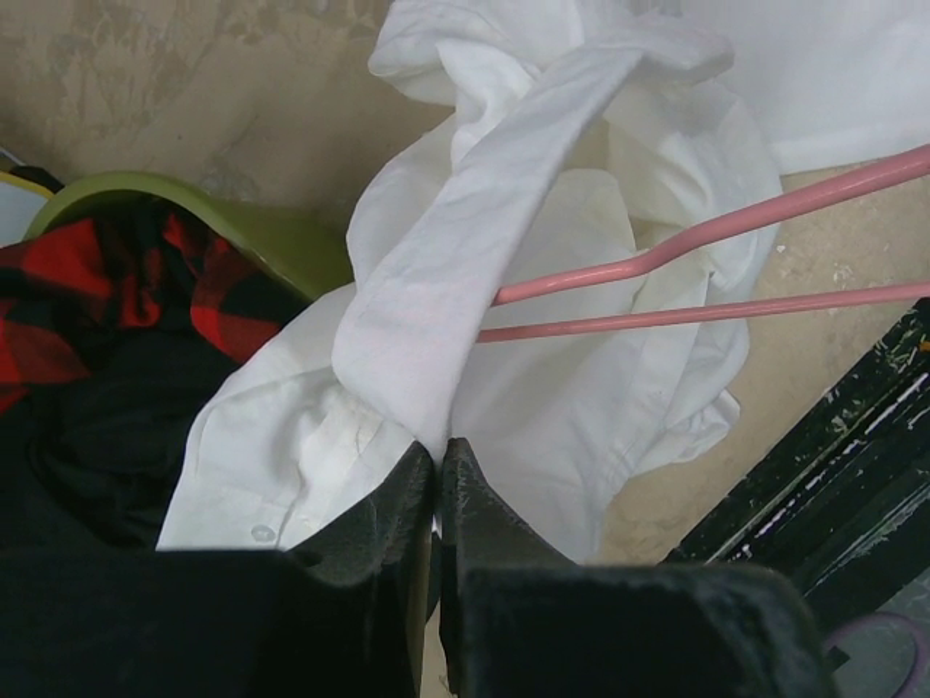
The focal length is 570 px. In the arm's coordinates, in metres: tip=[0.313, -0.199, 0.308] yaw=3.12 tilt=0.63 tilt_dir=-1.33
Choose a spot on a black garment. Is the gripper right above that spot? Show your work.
Black garment: at (92, 447)
Going straight down, the gripper lands at: (527, 302)
Offset right in the picture ≈ -0.219 m
Offset up in the picture ≈ -0.060 m
Picture right, in the arm's axes = (cos(yaw), sin(yaw)) = (cos(3.12), sin(3.12)) = (-1.000, 0.022)
Picture up, in the arm's axes = (-sin(yaw), cos(yaw)) = (-0.022, -1.000)
Move = offset right * picture right + offset up * picture up = -0.219 * (-1.000, 0.022) + (-0.060) * (-0.022, -1.000) = (0.220, 0.055) m
Target = tip + move = (0.313, -0.199) + (0.220, 0.055) = (0.533, -0.144) m
Distance to move = sqrt(0.220^2 + 0.055^2) = 0.227 m
Lined up (within 0.02 m)? 0.227 >= 0.02, so no
